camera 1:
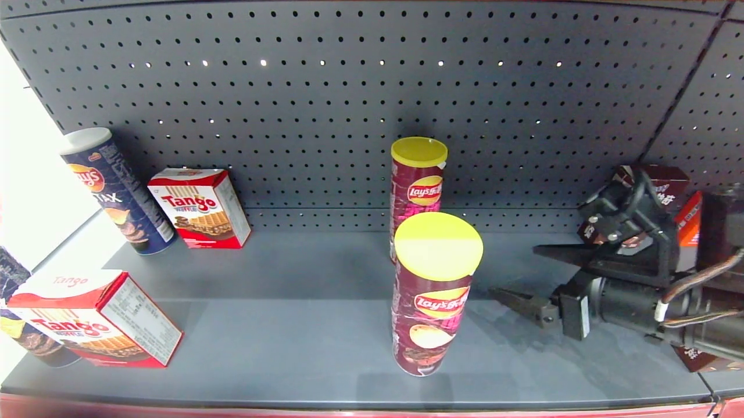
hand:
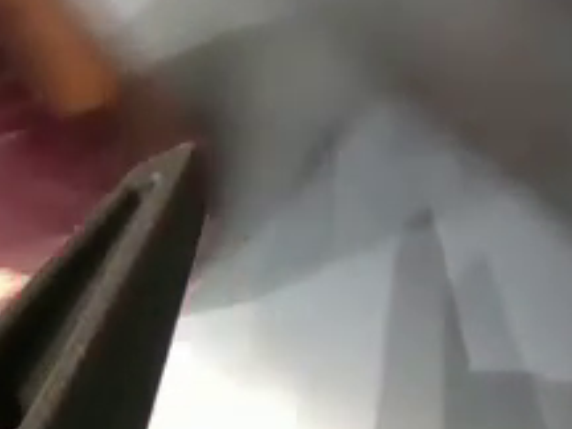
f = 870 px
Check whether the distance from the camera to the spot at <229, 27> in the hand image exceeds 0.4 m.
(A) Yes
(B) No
B
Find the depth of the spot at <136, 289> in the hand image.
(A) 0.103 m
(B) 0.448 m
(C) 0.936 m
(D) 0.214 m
A
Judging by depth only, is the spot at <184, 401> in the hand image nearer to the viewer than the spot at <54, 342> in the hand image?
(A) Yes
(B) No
B
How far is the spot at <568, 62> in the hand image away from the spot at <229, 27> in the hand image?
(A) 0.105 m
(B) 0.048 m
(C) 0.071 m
A
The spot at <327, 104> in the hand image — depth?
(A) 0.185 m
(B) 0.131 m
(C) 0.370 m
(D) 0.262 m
D
